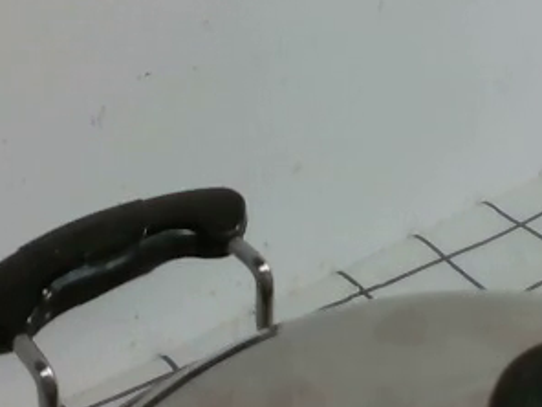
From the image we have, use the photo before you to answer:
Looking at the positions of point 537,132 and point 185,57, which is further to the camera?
point 537,132

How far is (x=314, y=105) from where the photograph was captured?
0.463 m

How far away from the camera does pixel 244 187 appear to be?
468 mm

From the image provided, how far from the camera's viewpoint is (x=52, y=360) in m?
0.458

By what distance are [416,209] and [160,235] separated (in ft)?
0.906

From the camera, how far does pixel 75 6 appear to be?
378 millimetres

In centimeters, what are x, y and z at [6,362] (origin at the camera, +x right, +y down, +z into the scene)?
(-10.5, 6.3, 44.0)

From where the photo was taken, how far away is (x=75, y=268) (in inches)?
10.51

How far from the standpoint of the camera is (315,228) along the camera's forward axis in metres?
0.504

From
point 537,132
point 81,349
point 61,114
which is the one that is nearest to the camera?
point 61,114

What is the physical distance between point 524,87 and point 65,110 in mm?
245

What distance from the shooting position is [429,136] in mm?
517

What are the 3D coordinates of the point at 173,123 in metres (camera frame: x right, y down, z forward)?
(-0.038, -0.031, 0.428)

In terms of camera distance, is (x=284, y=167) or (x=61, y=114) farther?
(x=284, y=167)

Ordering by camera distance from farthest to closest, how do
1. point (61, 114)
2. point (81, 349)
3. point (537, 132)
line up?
1. point (537, 132)
2. point (81, 349)
3. point (61, 114)

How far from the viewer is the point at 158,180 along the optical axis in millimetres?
441

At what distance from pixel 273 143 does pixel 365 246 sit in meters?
0.094

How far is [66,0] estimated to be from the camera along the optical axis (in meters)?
0.376

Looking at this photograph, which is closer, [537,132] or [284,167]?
[284,167]

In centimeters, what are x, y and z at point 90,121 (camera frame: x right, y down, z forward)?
(-6.6, -3.0, 40.6)

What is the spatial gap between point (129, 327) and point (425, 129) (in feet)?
0.538

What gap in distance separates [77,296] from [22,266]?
0.048 ft

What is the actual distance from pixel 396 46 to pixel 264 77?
6.8 cm
